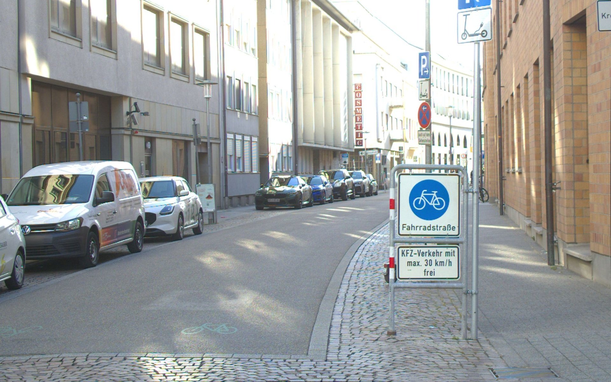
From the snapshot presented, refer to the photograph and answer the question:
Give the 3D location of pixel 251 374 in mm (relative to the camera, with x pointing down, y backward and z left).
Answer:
(1439, -8441, 404)

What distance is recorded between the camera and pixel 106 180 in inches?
753

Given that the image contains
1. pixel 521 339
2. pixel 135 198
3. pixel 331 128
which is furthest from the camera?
pixel 331 128

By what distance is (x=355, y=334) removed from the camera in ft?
34.6

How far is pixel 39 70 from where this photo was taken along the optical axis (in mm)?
25549

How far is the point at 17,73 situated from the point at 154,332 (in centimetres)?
1524

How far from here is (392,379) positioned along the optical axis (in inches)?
328

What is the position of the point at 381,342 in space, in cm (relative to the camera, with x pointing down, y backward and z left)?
(142, -1008, -72)

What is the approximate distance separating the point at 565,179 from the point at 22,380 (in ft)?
40.5

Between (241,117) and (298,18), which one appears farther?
(298,18)

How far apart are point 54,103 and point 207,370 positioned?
20335 millimetres

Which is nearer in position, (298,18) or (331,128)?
(298,18)

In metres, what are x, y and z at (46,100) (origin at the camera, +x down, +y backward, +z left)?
(-2.17, -27.41, 6.45)

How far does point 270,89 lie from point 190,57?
1440 centimetres

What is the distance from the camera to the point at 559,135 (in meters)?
18.5

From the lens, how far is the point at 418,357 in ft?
31.0

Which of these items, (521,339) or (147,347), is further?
(521,339)

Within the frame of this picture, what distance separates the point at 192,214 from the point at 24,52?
5.31m

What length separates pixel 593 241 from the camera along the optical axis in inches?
616

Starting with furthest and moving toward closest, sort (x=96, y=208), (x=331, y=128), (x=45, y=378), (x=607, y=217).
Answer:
(x=331, y=128) > (x=96, y=208) > (x=607, y=217) > (x=45, y=378)

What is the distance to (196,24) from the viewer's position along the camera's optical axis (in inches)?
1589

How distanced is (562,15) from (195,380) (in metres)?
11.4

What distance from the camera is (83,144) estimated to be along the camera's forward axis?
29.8 meters
